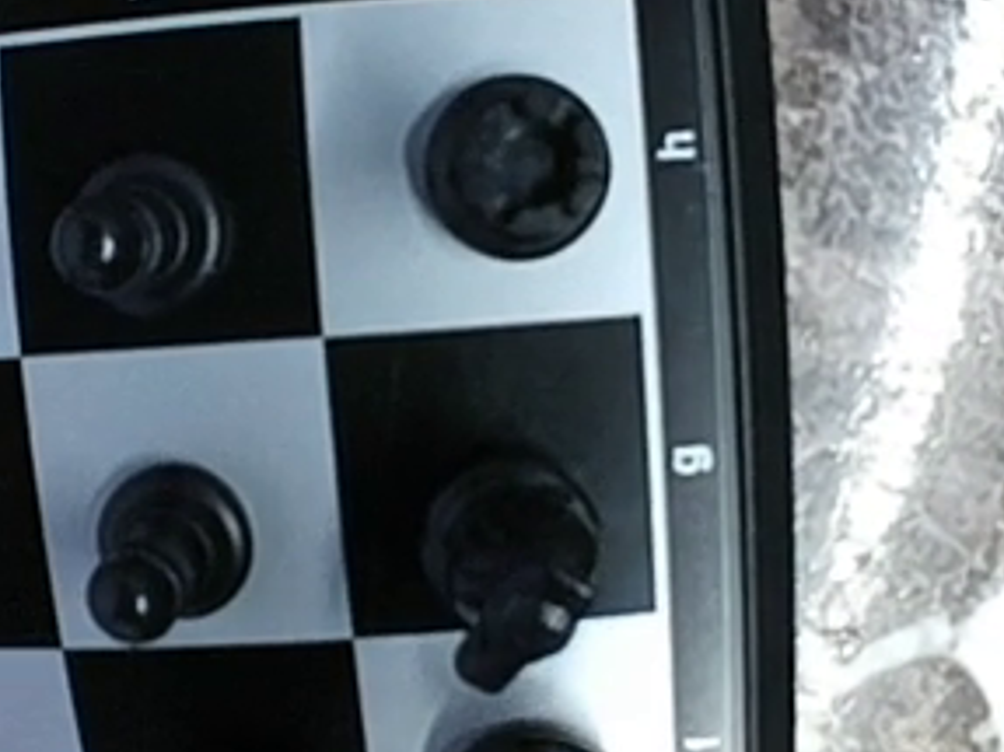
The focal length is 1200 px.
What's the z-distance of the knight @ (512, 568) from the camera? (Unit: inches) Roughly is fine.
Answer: 4in
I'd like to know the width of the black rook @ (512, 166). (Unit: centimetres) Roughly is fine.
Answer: 2cm
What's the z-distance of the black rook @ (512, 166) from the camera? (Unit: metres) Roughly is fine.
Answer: 0.11m
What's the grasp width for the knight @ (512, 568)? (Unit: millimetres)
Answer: 16mm
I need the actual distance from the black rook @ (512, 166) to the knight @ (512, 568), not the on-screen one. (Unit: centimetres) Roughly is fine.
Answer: 4cm
